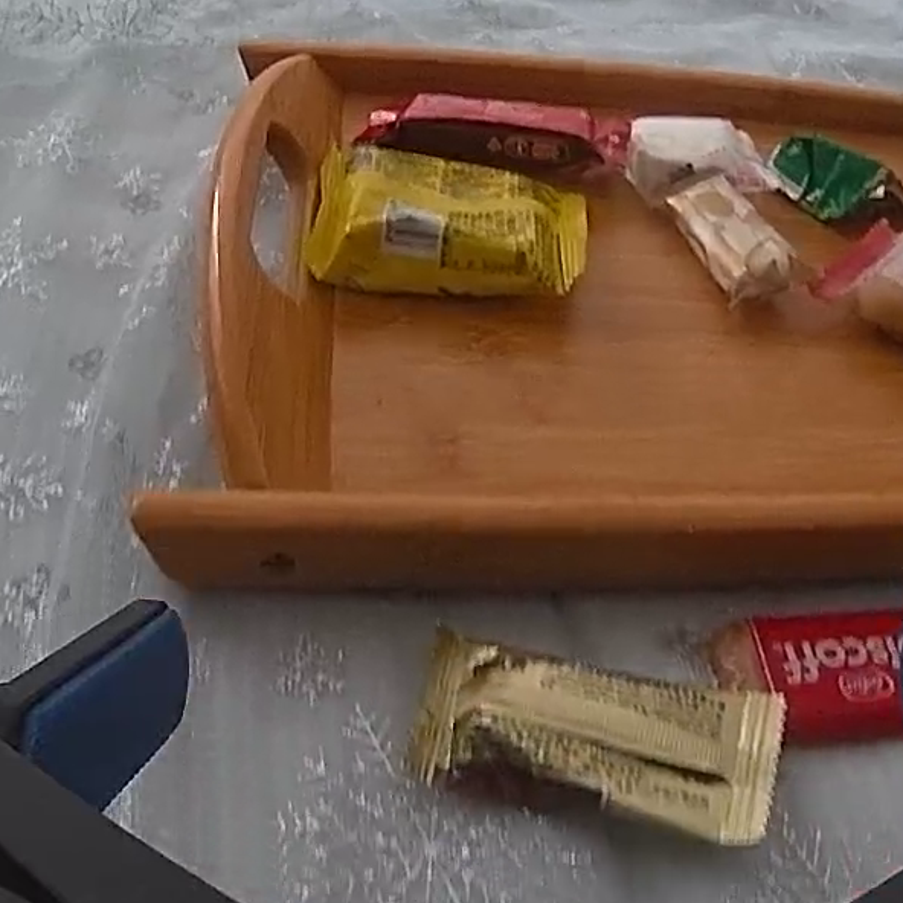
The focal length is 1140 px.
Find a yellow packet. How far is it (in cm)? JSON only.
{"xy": [447, 244], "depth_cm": 32.9}
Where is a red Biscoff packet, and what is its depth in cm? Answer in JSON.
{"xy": [813, 662], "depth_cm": 24.5}
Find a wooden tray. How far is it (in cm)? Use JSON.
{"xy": [713, 534], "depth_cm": 25.5}
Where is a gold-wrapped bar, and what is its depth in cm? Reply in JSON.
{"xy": [598, 731], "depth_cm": 21.9}
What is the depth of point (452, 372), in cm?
31.2
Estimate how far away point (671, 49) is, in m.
0.531
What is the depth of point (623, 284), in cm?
35.7
